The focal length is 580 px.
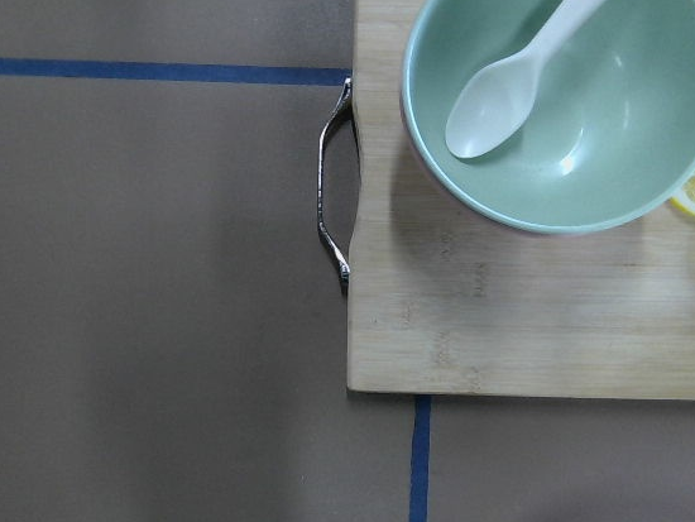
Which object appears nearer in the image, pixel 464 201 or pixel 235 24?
pixel 464 201

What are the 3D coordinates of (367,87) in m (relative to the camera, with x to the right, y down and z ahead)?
(0.011, -0.096, 0.326)

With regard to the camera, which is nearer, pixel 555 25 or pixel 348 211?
pixel 555 25

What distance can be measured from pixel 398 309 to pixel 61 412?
200 mm

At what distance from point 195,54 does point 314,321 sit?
16.9 cm

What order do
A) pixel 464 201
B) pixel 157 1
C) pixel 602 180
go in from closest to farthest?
pixel 464 201 → pixel 602 180 → pixel 157 1

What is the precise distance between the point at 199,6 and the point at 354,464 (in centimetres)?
27.8

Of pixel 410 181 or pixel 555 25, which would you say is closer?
pixel 555 25

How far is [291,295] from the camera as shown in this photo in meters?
0.332

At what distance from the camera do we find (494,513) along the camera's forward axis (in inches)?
12.79

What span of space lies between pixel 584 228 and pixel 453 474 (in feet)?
0.524

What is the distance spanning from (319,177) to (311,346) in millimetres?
96

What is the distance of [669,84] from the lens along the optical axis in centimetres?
27.3

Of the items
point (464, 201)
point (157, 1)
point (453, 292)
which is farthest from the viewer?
point (157, 1)

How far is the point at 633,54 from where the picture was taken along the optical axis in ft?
0.930

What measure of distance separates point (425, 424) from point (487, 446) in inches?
1.44

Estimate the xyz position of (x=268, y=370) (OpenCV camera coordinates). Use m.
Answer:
(-0.045, 0.062, 0.330)

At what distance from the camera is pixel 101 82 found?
33.9 cm

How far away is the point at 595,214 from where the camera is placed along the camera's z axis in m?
0.259

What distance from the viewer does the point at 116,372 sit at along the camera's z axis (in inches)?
12.98

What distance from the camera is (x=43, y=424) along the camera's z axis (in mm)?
328

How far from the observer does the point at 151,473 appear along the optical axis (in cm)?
32.7

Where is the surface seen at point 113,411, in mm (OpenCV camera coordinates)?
(-133, 85, 328)
